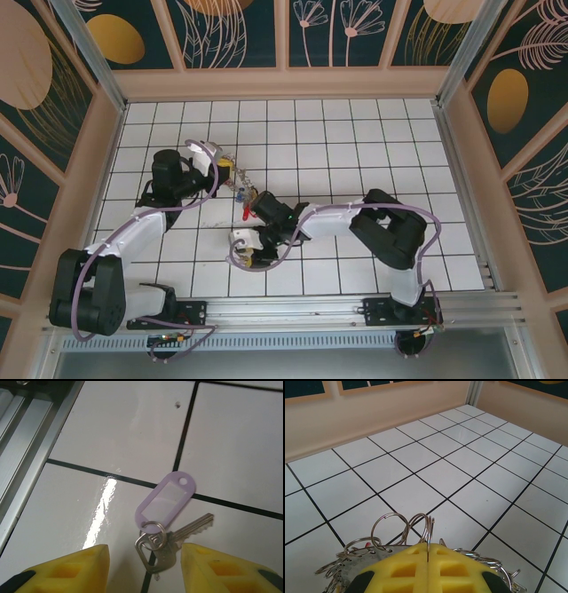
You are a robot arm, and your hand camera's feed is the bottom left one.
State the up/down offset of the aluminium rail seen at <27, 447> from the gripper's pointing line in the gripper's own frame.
Jog 4.0 cm up.
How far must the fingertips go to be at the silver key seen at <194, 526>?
Approximately 3.7 cm.
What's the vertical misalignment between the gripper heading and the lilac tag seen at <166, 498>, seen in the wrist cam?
Move 1.5 cm up.
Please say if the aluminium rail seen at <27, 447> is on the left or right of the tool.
I'm going with left.
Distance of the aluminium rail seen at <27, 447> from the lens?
I'd say 14.2 cm.
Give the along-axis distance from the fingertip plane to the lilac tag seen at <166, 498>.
Approximately 3.3 cm.
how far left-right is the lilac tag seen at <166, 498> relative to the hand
Roughly 1.4 cm to the right for the lilac tag seen at <166, 498>.
